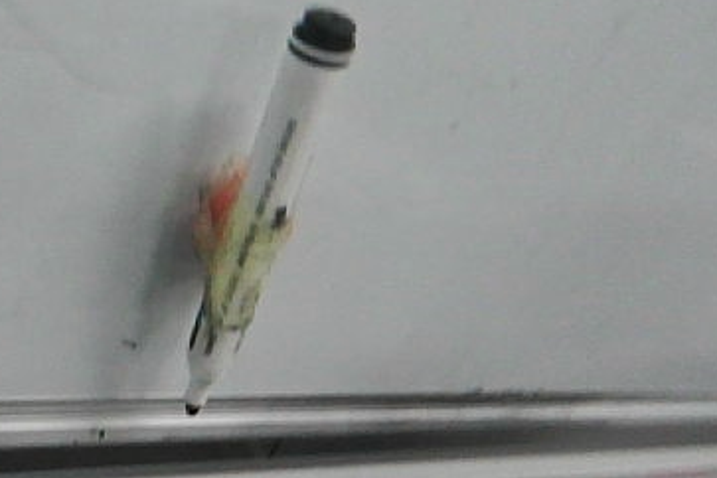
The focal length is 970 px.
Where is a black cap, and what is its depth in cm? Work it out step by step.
Pixel: (326, 30)
Endpoints: (295, 29), (354, 29)
Size in pixels = 354 - 295 = 59 px
Physical size ≈ 1.4 cm
Distance from the camera = focal length * physical size / size in pixels = 970 * 1.4 / 59 = 23.0 cm
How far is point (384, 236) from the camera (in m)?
0.310
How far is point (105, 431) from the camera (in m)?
0.326
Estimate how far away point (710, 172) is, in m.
0.345
